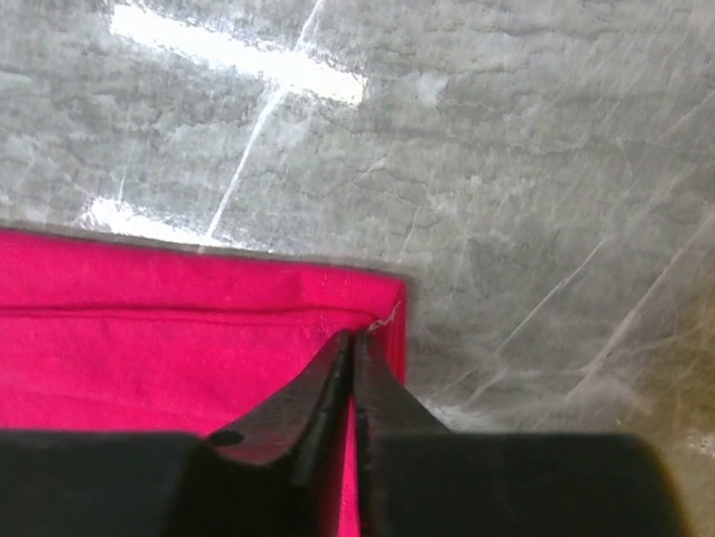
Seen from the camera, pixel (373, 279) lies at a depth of 15.1 centimeters.
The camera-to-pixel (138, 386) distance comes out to 18.6 centimeters.
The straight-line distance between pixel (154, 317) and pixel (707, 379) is 17.1 centimeters.
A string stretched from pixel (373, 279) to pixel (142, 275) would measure 7.7 centimeters.
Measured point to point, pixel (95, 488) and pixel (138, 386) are 16.9 centimeters apart.
